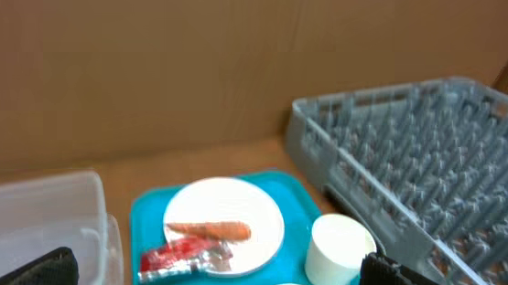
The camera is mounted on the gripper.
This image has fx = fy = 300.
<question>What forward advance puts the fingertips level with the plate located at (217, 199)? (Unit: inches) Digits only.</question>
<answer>14.2</answer>
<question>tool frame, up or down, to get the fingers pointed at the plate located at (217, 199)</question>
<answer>down</answer>
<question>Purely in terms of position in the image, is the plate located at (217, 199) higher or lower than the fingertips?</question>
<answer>higher</answer>
